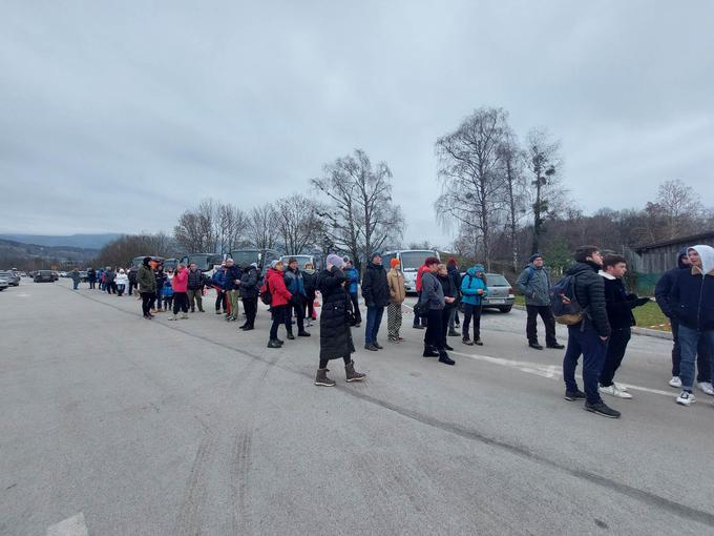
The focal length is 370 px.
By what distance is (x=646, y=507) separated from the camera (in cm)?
249

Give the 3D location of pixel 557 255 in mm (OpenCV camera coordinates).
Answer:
(12987, -784, 23828)

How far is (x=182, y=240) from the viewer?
5747 centimetres

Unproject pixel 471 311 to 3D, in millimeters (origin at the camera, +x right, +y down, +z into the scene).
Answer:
(2417, 916, 7715)

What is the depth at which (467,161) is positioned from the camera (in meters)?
27.9

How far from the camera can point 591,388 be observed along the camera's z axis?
409 cm

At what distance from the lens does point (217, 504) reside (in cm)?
254

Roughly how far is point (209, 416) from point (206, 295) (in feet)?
64.3

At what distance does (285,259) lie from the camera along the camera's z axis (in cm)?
1170

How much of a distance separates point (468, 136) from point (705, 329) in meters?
26.4

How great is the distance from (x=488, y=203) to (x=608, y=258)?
24.5 metres

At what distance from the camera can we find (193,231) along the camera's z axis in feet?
189

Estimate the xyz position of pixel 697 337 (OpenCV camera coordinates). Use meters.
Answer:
(4.24, 0.87, 4.56)

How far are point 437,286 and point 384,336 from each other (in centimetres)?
274

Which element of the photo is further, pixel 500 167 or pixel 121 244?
pixel 121 244

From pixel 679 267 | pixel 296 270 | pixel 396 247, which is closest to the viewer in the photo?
pixel 679 267

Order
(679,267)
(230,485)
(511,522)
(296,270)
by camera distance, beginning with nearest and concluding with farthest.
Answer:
(511,522) → (230,485) → (679,267) → (296,270)

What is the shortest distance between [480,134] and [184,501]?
97.5ft

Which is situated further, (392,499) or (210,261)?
(210,261)

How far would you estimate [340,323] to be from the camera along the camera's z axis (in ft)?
16.7

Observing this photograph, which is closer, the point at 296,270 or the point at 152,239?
the point at 296,270

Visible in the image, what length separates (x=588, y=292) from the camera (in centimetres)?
409

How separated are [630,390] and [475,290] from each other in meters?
3.17
